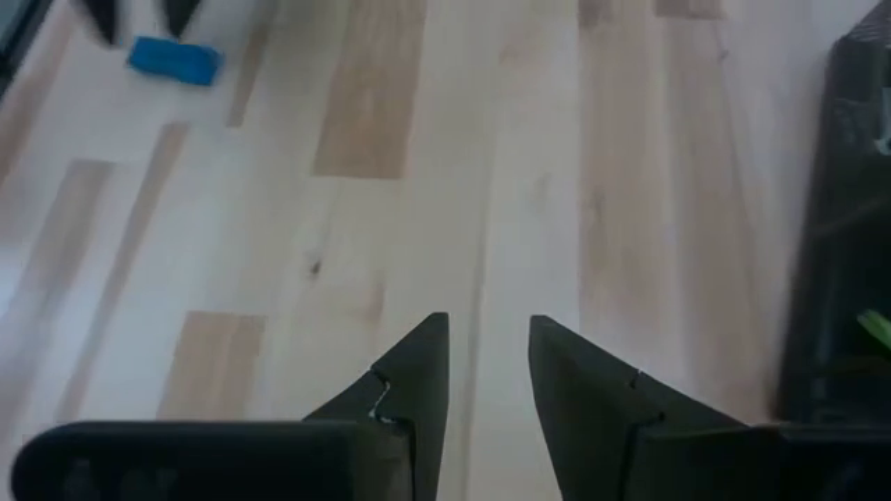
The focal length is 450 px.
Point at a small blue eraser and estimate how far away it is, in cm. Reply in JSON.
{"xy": [187, 63], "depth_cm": 24.9}
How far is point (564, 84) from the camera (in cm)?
24.1
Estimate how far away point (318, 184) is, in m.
0.226
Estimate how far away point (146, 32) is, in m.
0.265
